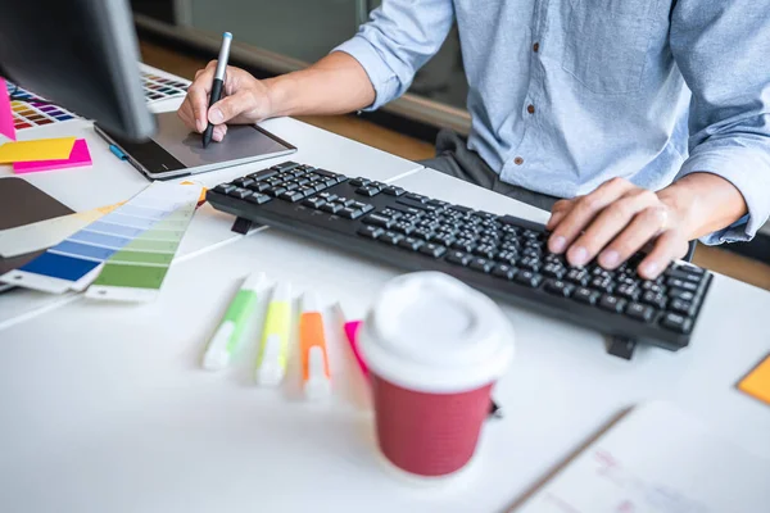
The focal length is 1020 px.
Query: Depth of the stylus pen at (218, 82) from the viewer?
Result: around 114.5 centimetres
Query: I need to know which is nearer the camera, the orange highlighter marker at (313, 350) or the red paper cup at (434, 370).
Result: the red paper cup
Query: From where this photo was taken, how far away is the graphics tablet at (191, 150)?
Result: around 109.5 centimetres
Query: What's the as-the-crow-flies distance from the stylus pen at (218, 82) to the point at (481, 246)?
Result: around 44.4 centimetres
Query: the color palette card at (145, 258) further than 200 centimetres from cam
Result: no
